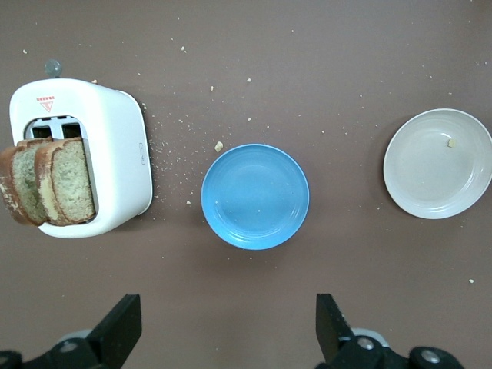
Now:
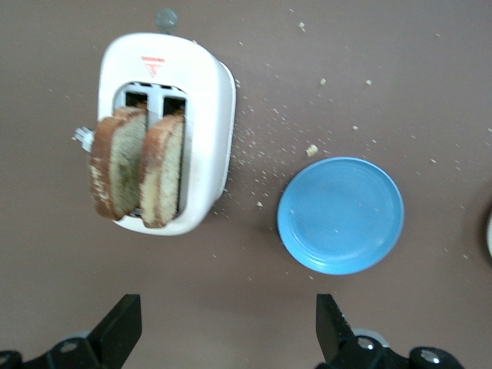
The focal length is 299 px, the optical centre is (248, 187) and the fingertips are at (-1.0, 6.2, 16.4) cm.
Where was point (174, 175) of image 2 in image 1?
[81, 183]
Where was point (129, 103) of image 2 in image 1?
[39, 136]
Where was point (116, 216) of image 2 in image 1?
[33, 222]
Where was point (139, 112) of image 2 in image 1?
[42, 140]
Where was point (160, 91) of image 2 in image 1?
[58, 121]
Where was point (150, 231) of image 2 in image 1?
[70, 233]
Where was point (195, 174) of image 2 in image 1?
[100, 179]
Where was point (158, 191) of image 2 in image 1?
[54, 192]
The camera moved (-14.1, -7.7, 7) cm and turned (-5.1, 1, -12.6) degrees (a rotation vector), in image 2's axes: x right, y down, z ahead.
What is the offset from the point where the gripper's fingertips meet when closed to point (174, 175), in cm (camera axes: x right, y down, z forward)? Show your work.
In image 1: (81, 183)
Lens distortion: small
Without the rotation = (81, 183) rotated by (5.1, -1, 12.6) degrees = (80, 119)
Parallax in x = 80 - 174 = -94 px
Pixels from centre = 80 - 248 = -168 px
Depth = (focal length * move right - pixels from centre * move ahead) / parallax = (299 * (-14.1) - (-168) * 7) / (-94) = (-4215.9 - (-1176)) / (-94) = -3039.9 / (-94) = 32.3 cm
Right of the camera = (x - centre x) * depth / focal length = (174 - 248) * 32.3 / 299 = -8.0 cm
Down from the camera = (y - centre y) * depth / focal length = (175 - 187) * 32.3 / 299 = -1.3 cm
From the fingertips = (right, down, depth) - fingertips = (-8.0, -1.3, 32.3) - (-1.0, 6.2, 16.4) = (-7.0, -7.5, 15.9) cm
Between the fingers? no
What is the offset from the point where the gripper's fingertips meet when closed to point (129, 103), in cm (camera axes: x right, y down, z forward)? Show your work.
In image 1: (39, 136)
Lens distortion: small
Without the rotation = (39, 136) rotated by (5.1, -1, 12.6) degrees = (45, 60)
Parallax in x = 45 - 129 = -84 px
Pixels from centre = 45 - 248 = -203 px
Depth = (focal length * move right - pixels from centre * move ahead) / parallax = (299 * (-14.1) - (-203) * 7) / (-84) = (-4215.9 - (-1421)) / (-84) = -2794.9 / (-84) = 33.3 cm
Right of the camera ~ -13.4 cm
Down from the camera ~ -9.5 cm
From the fingertips = (right, down, depth) - fingertips = (-13.4, -9.5, 33.3) - (-1.0, 6.2, 16.4) = (-12.4, -15.7, 16.9) cm
Between the fingers? no
